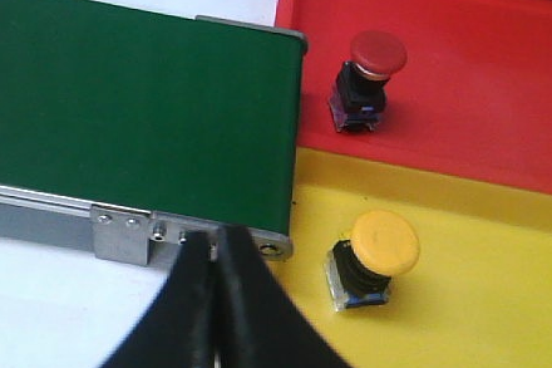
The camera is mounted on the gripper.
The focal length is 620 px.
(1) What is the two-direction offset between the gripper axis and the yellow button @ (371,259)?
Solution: 79 millimetres right, 119 millimetres down.
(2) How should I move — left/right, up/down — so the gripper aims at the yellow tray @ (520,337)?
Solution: 185 millimetres right, 197 millimetres down.
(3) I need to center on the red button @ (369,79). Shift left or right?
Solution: Right.
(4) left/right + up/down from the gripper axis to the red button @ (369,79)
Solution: 99 millimetres right, 57 millimetres down.
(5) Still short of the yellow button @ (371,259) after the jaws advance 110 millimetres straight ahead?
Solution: Yep.
